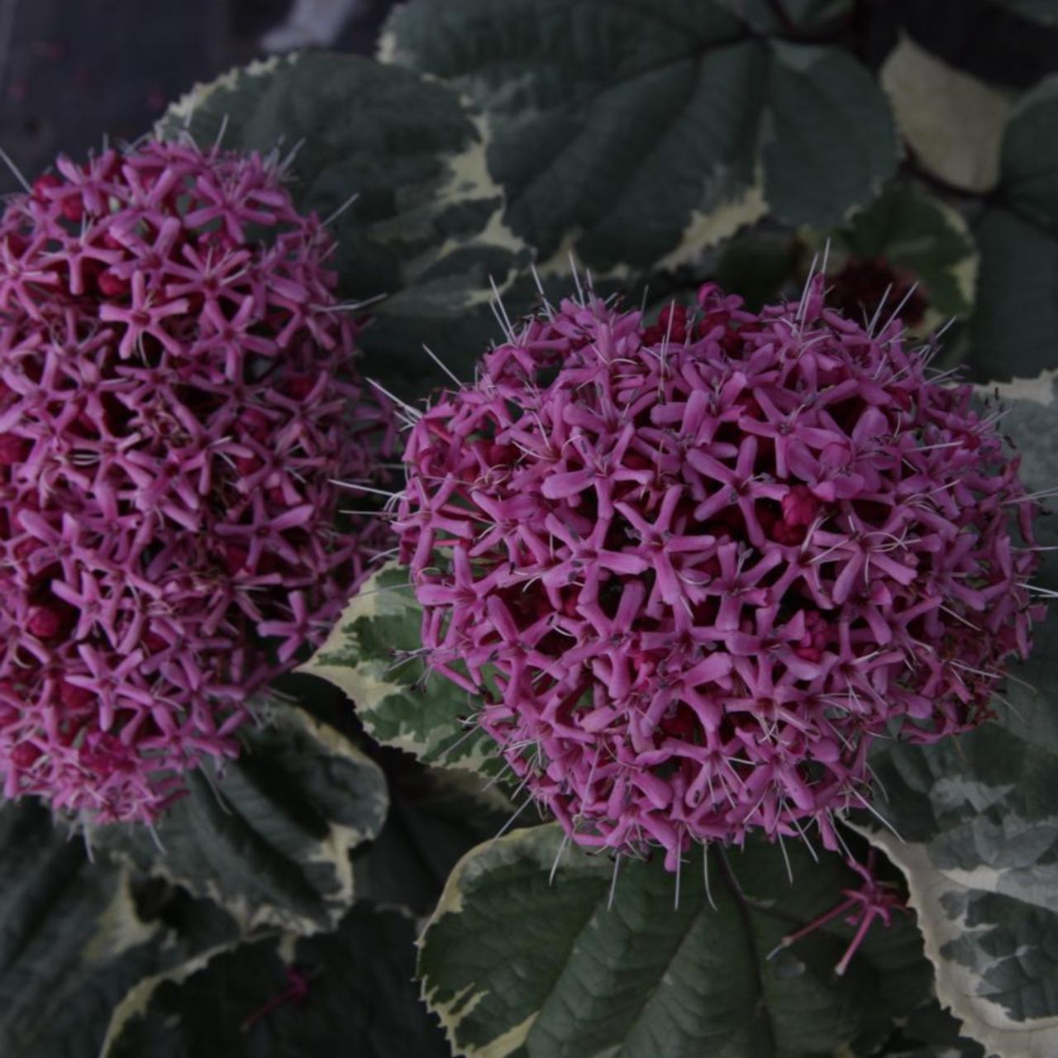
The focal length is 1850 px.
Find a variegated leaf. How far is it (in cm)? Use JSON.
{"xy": [380, 198], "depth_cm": 39.2}
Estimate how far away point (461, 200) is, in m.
0.39
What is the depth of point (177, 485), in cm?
32.6
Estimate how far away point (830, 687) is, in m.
0.29
